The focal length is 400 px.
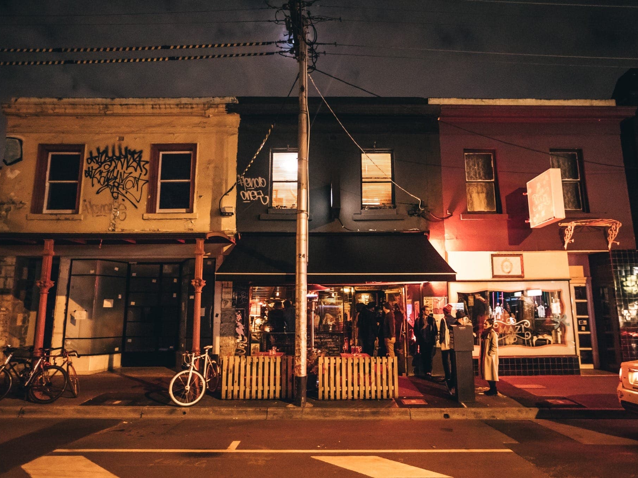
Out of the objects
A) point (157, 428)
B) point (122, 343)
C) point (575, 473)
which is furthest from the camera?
point (122, 343)

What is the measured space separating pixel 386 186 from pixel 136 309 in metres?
8.79

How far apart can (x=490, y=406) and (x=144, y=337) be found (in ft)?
33.6

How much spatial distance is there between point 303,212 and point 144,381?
20.6 feet

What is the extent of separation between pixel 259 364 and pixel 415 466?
447cm

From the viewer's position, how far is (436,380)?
1045cm

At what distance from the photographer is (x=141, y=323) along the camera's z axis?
12.9 meters

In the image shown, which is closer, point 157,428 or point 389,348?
point 157,428

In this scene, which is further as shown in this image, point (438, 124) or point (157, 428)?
point (438, 124)

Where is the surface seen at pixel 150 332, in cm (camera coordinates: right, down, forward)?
(-534, 296, 1290)

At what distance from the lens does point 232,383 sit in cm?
866

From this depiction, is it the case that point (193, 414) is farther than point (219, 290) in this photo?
No

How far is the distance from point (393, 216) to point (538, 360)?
5.83 meters

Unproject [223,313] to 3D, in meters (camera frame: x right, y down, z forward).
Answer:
(-2.66, 2.10, 11.33)

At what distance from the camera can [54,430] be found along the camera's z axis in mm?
6893

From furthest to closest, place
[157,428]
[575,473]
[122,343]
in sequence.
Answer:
[122,343] → [157,428] → [575,473]

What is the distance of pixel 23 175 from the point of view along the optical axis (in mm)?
12089

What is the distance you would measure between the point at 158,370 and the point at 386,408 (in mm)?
7506

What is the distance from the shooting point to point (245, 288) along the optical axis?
1152 centimetres

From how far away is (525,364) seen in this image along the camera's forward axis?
36.7 feet

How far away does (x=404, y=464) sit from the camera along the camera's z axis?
511cm

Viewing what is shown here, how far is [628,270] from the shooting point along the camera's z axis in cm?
1136

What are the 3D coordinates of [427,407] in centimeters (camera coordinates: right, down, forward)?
(214, 331, 782)
